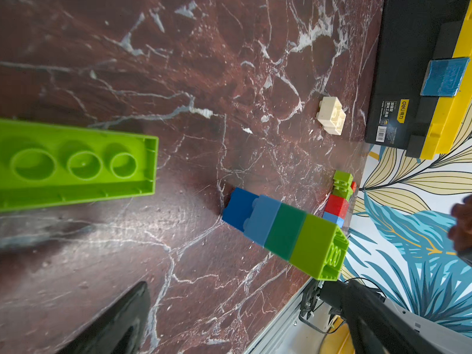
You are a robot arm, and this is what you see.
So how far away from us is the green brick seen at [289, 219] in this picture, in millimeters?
130 millimeters.
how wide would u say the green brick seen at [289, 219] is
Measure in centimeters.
1.8 centimeters.
